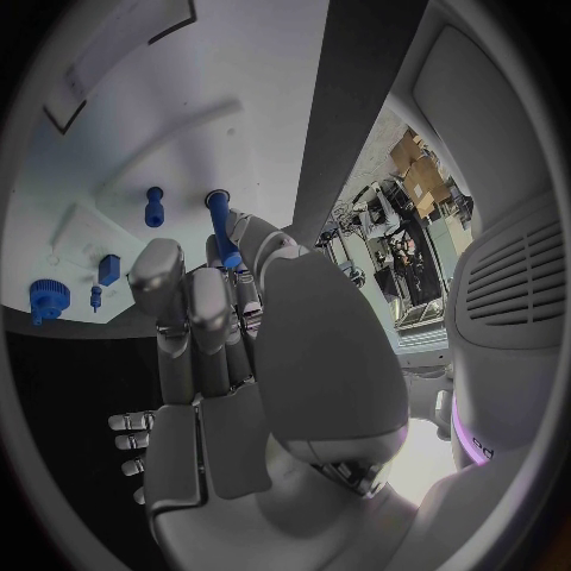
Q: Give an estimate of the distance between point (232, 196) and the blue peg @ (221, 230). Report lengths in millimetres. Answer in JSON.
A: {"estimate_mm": 38}
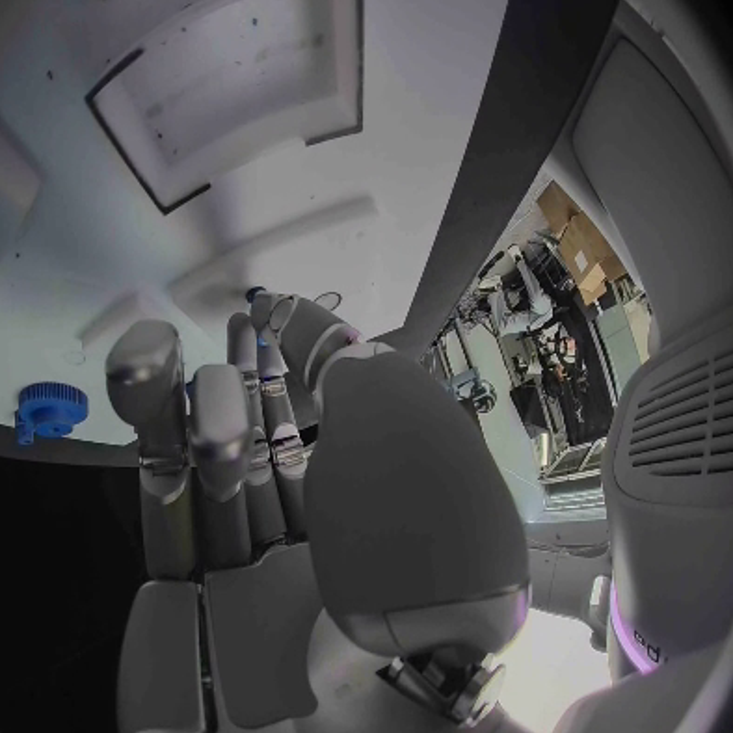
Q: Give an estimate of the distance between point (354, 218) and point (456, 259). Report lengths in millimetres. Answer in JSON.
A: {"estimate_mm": 122}
